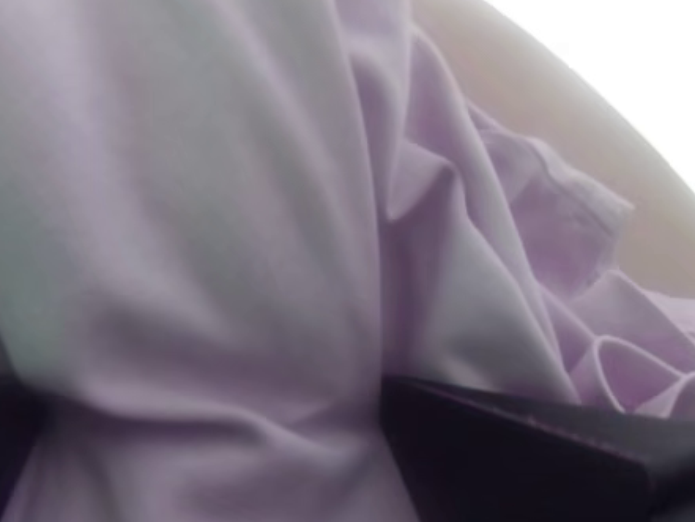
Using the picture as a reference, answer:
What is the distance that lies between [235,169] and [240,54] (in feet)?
0.064

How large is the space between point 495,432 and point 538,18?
360 mm

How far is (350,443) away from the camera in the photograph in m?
0.106

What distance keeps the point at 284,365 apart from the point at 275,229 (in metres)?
0.025

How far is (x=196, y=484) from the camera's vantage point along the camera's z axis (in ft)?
0.284

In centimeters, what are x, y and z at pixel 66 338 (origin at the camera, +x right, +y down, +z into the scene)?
(-4.2, 1.2, 7.4)

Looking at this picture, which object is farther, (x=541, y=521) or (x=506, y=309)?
(x=506, y=309)

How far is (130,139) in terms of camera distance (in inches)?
3.04

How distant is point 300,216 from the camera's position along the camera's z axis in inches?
3.53

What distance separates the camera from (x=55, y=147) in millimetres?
69

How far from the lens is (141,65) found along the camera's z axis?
0.078 m

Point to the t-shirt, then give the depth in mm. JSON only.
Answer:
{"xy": [169, 207], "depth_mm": 80}

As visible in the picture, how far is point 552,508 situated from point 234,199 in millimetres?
66

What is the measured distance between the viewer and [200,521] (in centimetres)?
8.7

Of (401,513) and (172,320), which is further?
(401,513)

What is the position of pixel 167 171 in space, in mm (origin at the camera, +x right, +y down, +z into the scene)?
(-27, -14, 80)

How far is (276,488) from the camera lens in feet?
0.314
